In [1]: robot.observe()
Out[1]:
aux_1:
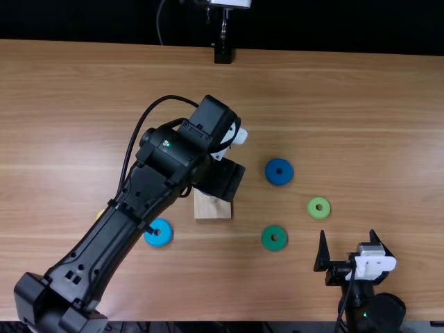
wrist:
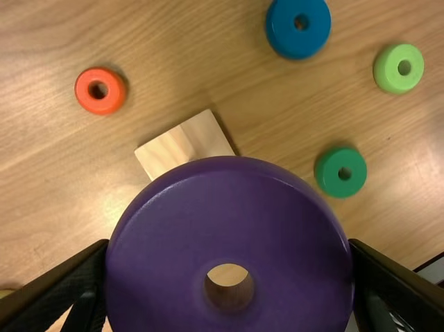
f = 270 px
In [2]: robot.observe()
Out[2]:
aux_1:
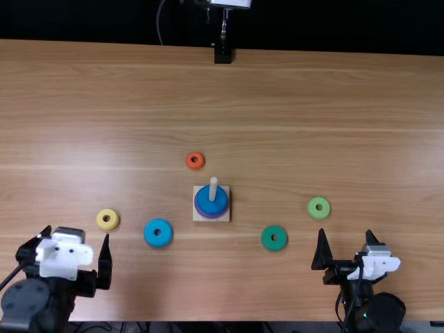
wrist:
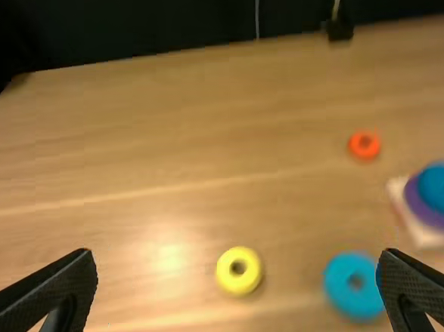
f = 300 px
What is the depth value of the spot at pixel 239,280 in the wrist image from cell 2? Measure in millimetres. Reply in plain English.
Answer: Measured from the camera, the spot at pixel 239,280 in the wrist image from cell 2 is 295 mm away.
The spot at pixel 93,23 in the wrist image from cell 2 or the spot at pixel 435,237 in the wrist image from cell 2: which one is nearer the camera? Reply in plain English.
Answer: Measured from the camera, the closer of the spot at pixel 93,23 in the wrist image from cell 2 and the spot at pixel 435,237 in the wrist image from cell 2 is the spot at pixel 435,237 in the wrist image from cell 2.
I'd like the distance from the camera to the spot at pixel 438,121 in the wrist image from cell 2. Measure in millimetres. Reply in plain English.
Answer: The depth of the spot at pixel 438,121 in the wrist image from cell 2 is 426 mm.
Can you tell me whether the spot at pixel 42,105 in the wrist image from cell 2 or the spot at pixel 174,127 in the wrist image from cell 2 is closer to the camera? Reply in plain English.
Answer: Of the spot at pixel 42,105 in the wrist image from cell 2 and the spot at pixel 174,127 in the wrist image from cell 2, nearest the camera position is the spot at pixel 174,127 in the wrist image from cell 2.
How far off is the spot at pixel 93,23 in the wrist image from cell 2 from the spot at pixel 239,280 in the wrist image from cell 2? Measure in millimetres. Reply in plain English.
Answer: The 3D distance between the spot at pixel 239,280 in the wrist image from cell 2 and the spot at pixel 93,23 in the wrist image from cell 2 comes to 594 mm.
